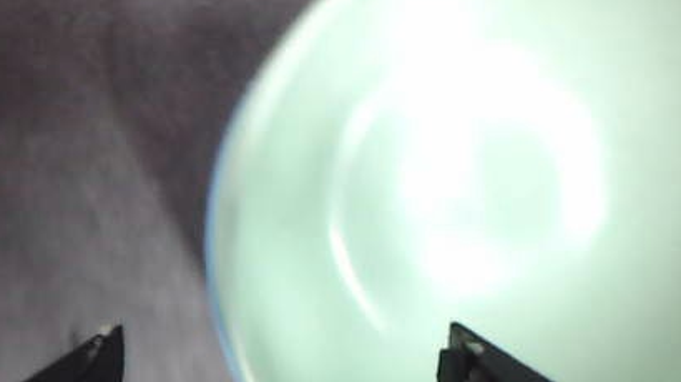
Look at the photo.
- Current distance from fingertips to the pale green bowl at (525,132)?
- Roughly 12.2 cm.
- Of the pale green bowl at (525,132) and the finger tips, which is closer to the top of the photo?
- The pale green bowl at (525,132).
